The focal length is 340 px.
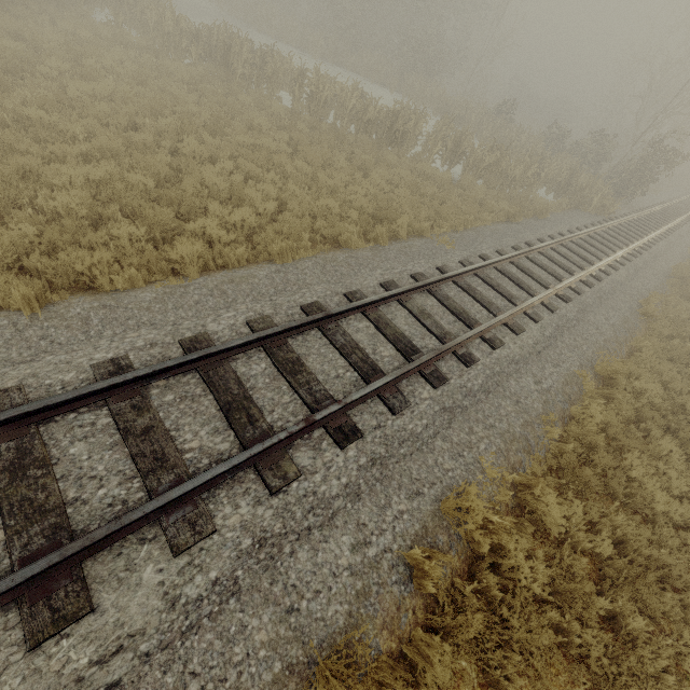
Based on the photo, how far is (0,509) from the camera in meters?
3.03

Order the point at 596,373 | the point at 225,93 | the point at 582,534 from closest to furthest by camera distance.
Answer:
the point at 582,534
the point at 596,373
the point at 225,93

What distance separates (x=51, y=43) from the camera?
11.0 metres

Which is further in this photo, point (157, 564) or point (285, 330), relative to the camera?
point (285, 330)

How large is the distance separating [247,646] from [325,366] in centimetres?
331

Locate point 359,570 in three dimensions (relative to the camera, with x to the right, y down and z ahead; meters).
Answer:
(0.16, 2.43, 3.72)

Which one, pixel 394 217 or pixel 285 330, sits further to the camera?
pixel 394 217

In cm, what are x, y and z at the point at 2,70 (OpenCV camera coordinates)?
(-980, -785, 988)

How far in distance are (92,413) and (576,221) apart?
1931cm

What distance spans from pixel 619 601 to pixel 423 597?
274 cm

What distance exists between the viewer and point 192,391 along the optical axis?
4.39 metres

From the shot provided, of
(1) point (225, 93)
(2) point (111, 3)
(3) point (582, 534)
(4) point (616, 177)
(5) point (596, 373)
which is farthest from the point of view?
(4) point (616, 177)

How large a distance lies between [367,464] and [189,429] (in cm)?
222

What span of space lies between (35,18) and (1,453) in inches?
750

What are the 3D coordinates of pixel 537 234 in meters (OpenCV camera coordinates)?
(7.16, -4.11, 12.83)

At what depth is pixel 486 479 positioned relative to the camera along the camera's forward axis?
5074 mm

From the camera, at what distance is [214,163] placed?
10242 mm

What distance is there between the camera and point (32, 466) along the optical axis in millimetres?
3309

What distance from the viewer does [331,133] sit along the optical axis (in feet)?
45.8

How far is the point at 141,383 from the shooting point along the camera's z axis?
13.7ft

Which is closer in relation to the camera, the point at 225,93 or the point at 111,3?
the point at 225,93

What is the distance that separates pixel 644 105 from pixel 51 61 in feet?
102

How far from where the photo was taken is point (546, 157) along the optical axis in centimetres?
2002
